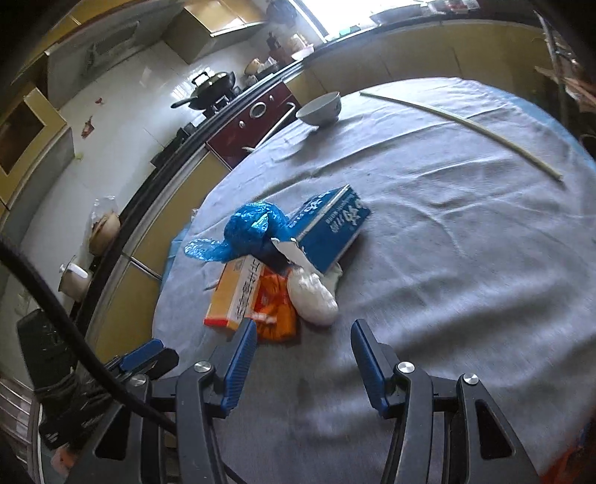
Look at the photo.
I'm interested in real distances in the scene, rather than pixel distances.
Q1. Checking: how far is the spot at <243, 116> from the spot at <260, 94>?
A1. approx. 173mm

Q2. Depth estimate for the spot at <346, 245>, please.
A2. approx. 207mm

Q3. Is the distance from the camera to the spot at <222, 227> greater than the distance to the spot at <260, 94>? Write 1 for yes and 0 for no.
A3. 0

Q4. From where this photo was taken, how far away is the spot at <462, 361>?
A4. approx. 117mm

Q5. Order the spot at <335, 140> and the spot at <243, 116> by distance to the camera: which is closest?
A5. the spot at <335, 140>

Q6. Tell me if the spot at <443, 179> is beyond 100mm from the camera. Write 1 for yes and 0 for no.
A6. 1

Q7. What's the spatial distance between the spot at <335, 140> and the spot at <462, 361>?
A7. approx. 411mm

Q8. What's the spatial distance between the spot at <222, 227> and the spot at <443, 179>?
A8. approx. 404mm

